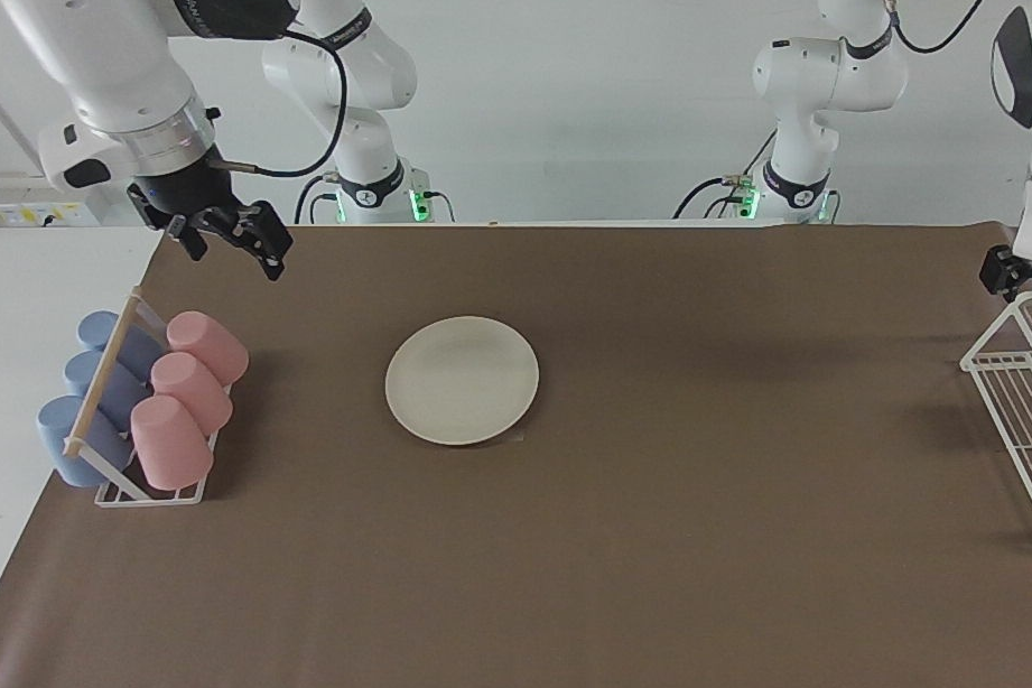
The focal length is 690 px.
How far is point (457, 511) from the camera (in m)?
0.93
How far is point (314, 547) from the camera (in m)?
0.90
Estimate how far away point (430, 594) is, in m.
0.86
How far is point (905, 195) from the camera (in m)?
2.05
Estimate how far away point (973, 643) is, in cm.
83.9
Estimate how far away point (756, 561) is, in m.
0.90
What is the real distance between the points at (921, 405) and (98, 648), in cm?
114.2
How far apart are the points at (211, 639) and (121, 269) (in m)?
0.68
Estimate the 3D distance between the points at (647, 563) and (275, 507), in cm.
50.2
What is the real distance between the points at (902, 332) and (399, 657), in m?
0.89
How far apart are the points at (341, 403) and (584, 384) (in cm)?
36.3
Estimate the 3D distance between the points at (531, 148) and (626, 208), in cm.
35.2
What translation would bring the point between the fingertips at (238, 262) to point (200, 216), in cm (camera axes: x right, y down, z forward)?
0.4, -3.3, -8.0
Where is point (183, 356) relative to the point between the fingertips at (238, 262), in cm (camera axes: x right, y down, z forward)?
-13.9, 10.1, 13.7
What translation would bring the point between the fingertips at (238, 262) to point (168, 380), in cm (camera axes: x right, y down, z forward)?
-14.5, 13.0, 11.5
